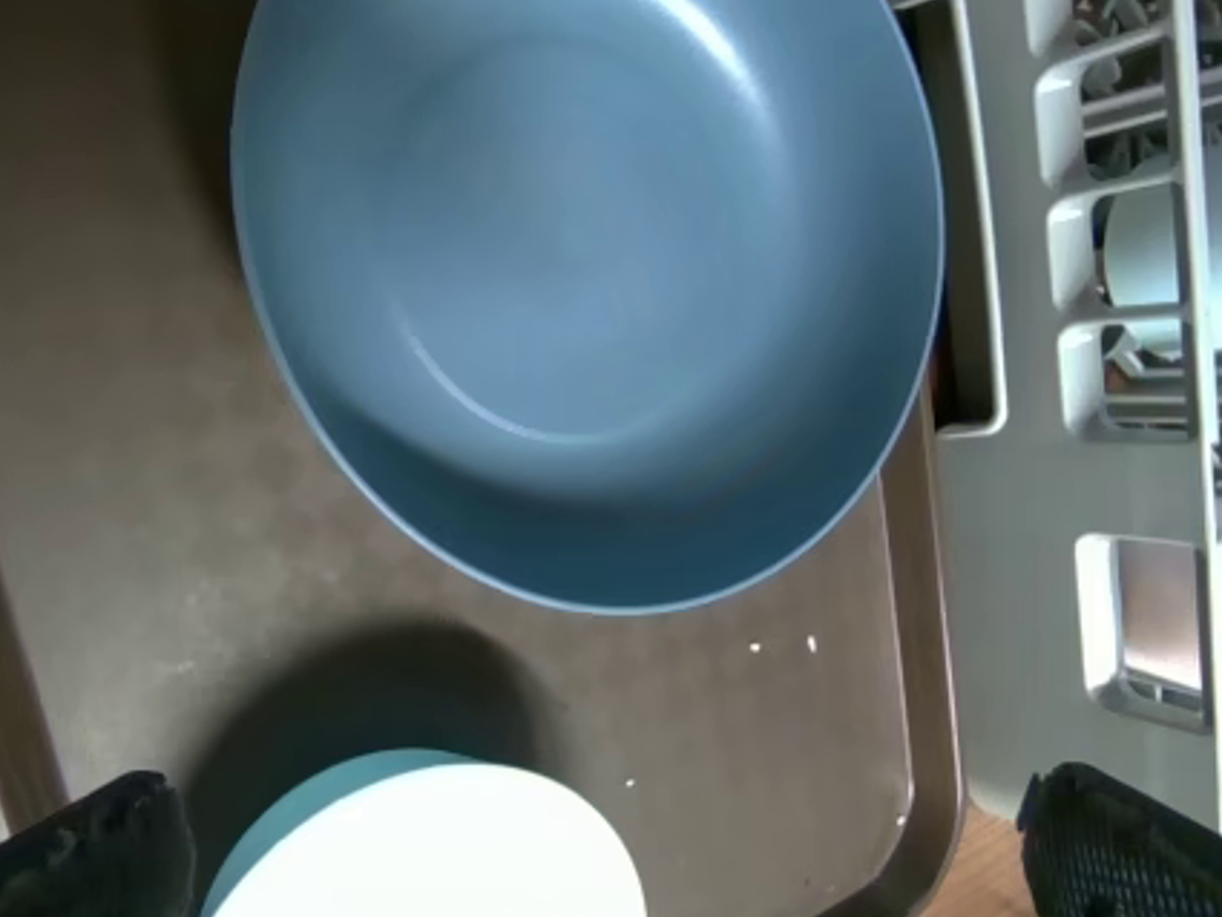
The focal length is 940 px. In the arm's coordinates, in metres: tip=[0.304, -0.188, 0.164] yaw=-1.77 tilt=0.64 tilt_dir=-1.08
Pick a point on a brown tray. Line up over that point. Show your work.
Brown tray: pixel (194, 625)
Going straight down, the gripper lands at: (269, 576)
Gap right in the image ≈ -0.018 m
Gap up in the image ≈ -0.012 m
Image right, in the arm's axes = (cos(yaw), sin(yaw)) = (cos(-1.77), sin(-1.77)) = (-0.198, -0.980)
Image up, in the arm's axes = (-sin(yaw), cos(yaw)) = (0.980, -0.198)
Move = gap right × image right + gap up × image up = -0.018 × (-0.198, -0.980) + (-0.012) × (0.980, -0.198) = (-0.008, 0.020) m
Target = tip + move = (0.304, -0.188) + (-0.008, 0.020) = (0.296, -0.168) m
Distance to move = √((-0.008)² + 0.020²) = 0.022 m
Lined up already (within 0.02 m)? 0.022 ≥ 0.02, so no
